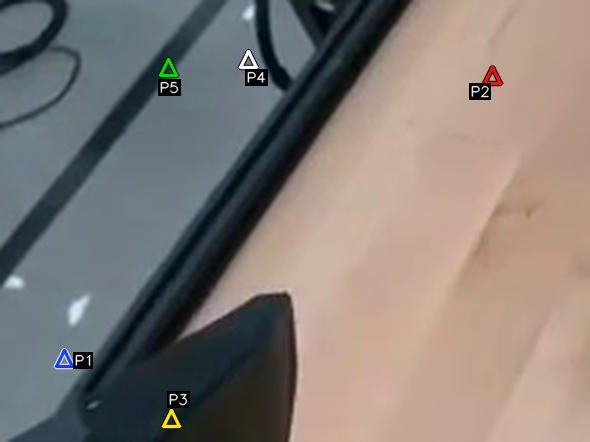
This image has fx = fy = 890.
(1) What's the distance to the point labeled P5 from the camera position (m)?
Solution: From the lens, the point labeled P5 is about 1.95 meters away.
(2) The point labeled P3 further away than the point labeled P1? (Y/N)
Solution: N
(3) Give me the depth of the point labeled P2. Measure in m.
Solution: The point labeled P2 sits 0.45 meters from the camera.
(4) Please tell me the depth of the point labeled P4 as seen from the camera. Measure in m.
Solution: The photo places the point labeled P4 at a depth of 1.86 meters.
